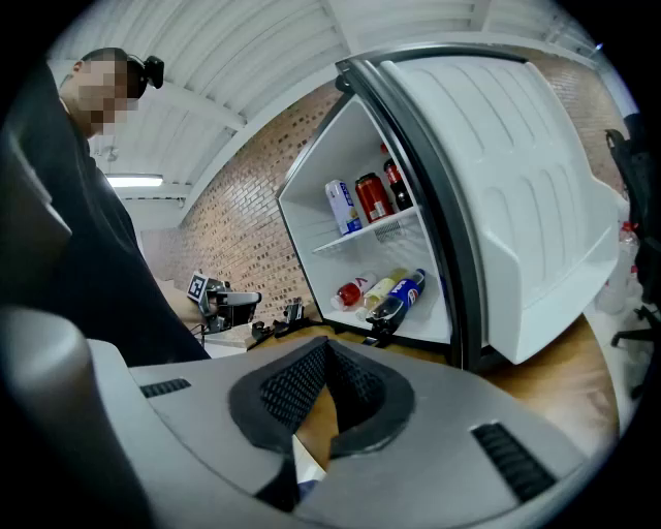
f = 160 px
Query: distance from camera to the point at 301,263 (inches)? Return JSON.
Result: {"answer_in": 19.6}
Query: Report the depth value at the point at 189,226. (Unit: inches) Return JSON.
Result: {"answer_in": 75.5}
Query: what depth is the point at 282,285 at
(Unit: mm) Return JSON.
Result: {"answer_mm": 1493}
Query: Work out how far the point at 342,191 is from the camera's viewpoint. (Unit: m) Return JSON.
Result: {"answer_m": 0.364}
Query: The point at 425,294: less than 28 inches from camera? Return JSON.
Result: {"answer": true}
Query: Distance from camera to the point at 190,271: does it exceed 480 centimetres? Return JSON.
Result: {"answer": false}
